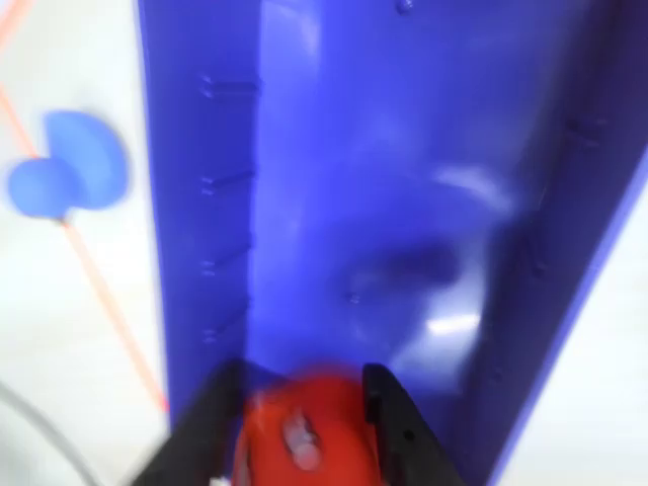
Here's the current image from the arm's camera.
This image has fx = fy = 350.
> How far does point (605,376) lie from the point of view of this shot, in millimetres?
126 millimetres
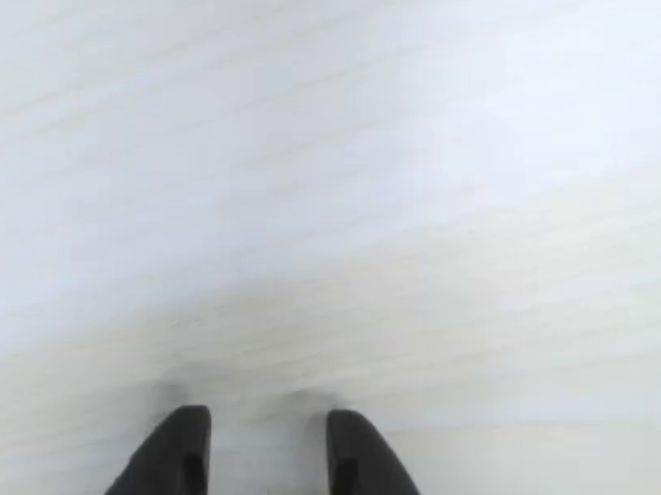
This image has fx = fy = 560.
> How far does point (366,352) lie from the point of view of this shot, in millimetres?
131 millimetres
